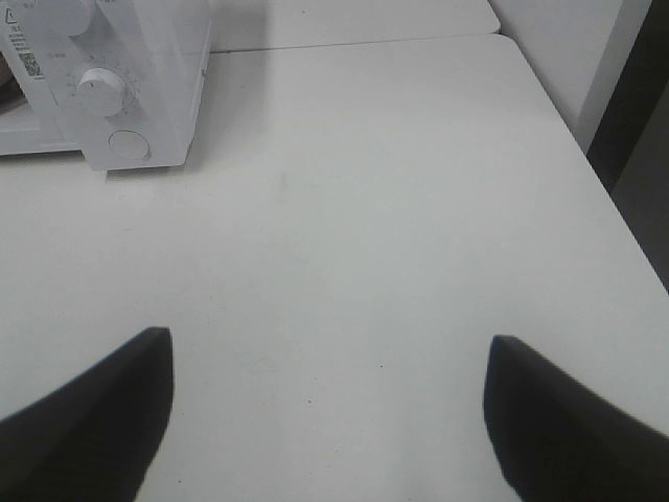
Q1. Can you tell how far the point at (120, 156) is from the camera in metres?
A1. 0.506

Q2. From the camera's point of view, is the point at (268, 459) more than 0.6 meters away?
A2. No.

Q3. How far from the camera would you say the bare table located at (366, 188) is in metres?
A3. 0.507

Q4. What's the distance between the point at (120, 156) and the bare table located at (366, 188) in metres?
A4. 0.239

Q5. how about the point at (223, 367), is it farther than 0.2 meters from the camera
A5. Yes.

Q6. Need depth of the point at (476, 205) from the camera. Report lengths in metres.
A6. 0.486

Q7. Distance of the point at (223, 367) relative to the point at (267, 362) in metres?
A7. 0.032

